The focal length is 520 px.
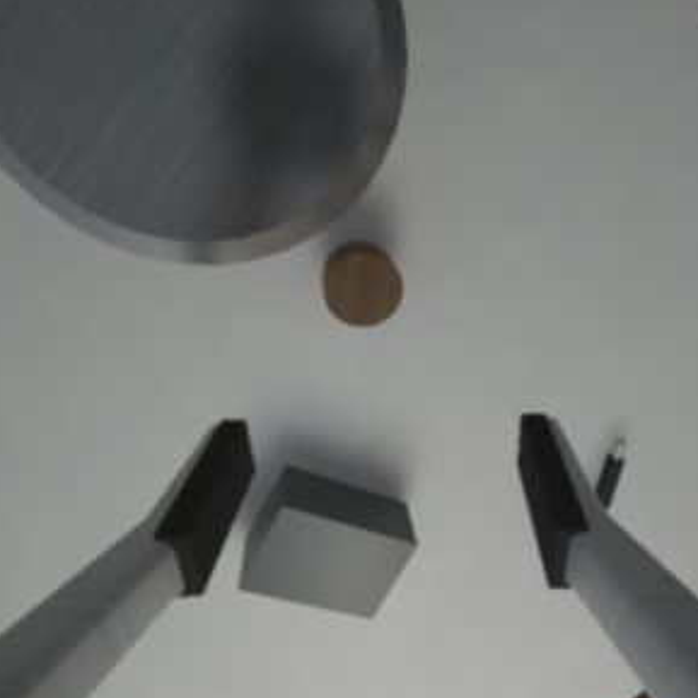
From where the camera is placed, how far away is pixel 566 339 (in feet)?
0.74

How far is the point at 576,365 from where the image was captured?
9.16 inches

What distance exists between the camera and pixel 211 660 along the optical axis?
283mm

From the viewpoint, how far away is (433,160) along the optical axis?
19.3 cm

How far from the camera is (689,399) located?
0.805 ft

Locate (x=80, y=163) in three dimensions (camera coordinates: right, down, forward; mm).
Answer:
(-30, -22, 64)

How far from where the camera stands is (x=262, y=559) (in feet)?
0.74

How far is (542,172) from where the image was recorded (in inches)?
7.73

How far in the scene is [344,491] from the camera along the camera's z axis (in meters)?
0.24
